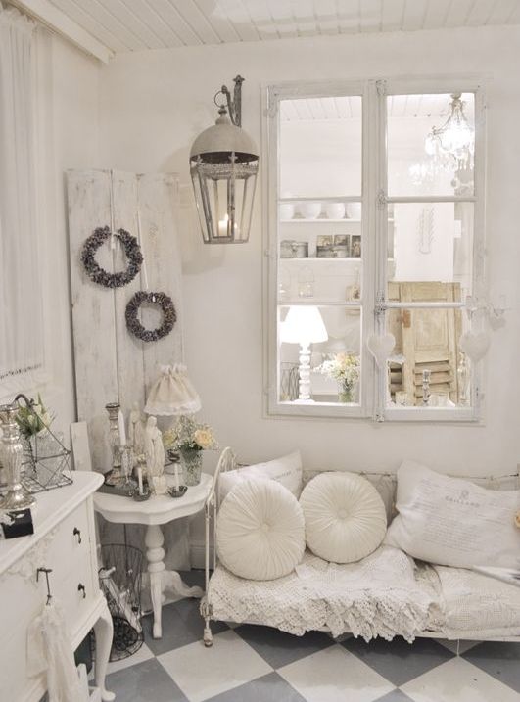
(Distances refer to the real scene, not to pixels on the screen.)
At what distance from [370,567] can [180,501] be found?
0.89m

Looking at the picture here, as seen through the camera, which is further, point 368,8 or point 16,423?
point 368,8

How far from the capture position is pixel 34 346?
9.12ft

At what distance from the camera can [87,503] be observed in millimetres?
2338

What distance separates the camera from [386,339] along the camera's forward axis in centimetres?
319

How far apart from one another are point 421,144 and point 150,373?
1.74 m

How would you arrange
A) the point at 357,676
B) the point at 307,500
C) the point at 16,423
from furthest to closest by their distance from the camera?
the point at 307,500
the point at 357,676
the point at 16,423

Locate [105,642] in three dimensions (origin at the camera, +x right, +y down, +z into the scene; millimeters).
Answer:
(-578, 1090, 2451)

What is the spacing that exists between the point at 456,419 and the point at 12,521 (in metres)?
2.16

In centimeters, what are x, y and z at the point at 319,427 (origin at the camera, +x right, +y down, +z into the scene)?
(31, 39, 336)

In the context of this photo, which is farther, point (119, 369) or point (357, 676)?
point (119, 369)

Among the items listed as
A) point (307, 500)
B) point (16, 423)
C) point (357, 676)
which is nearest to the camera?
point (16, 423)

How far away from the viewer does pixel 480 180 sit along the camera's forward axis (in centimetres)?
311

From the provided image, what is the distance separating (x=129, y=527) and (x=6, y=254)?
1.52 m

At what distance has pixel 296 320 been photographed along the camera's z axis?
3.33 metres

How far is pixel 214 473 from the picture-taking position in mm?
3244

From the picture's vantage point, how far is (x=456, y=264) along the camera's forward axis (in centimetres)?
320

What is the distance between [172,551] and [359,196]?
2066 millimetres

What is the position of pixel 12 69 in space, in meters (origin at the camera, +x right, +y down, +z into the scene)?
(-0.98, -1.11, 2.58)

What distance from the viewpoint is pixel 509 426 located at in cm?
321

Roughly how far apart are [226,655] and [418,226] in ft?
7.06

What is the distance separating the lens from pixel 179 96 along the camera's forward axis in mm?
3299
